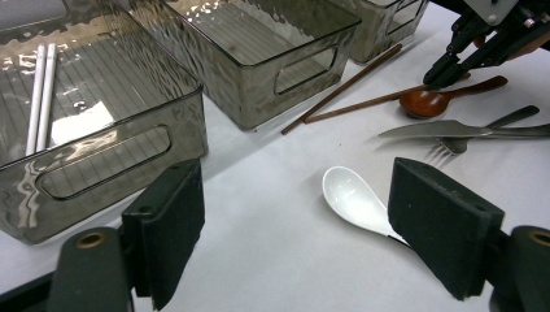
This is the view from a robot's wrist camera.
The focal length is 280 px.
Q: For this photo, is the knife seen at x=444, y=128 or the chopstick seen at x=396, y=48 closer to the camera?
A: knife
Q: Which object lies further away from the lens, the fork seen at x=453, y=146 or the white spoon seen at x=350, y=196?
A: fork
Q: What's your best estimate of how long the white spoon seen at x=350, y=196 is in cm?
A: 7.0
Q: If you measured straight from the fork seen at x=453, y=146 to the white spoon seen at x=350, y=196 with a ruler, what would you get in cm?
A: 13.9
